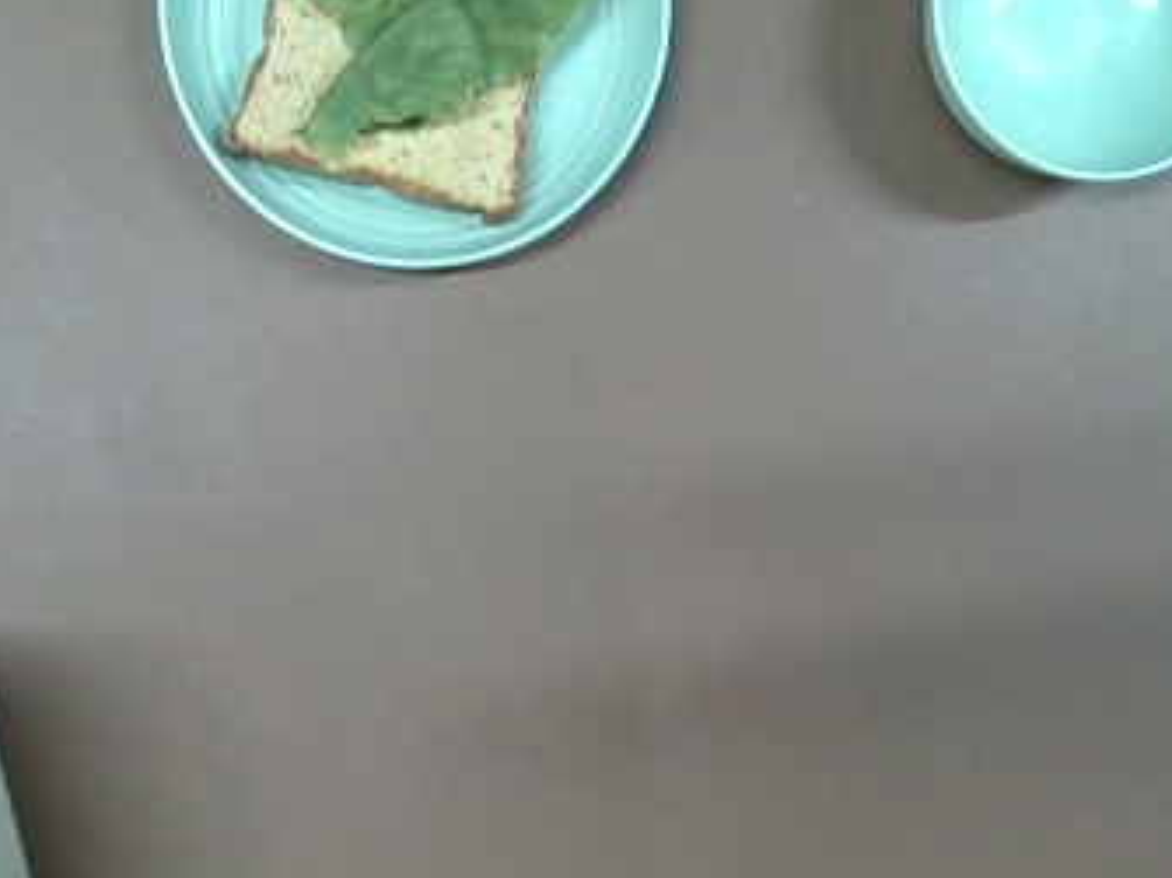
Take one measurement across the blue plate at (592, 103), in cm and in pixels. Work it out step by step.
Real size ≈ 19.9 cm
Edge pixels: (159, 3), (669, 3)
Size in the image = 669 - 159 = 510 px
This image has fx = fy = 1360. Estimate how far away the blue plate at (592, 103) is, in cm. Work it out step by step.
Distance = focal length · real size / size in the image = 1360 · 19.9 / 510 = 53.1 cm
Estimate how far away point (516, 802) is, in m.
0.588
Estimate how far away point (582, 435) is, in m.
0.569
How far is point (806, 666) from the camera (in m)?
0.584
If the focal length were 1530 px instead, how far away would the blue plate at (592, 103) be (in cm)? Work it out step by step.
Distance = focal length · real size / size in the image = 1530 · 19.9 / 510 = 59.7 cm
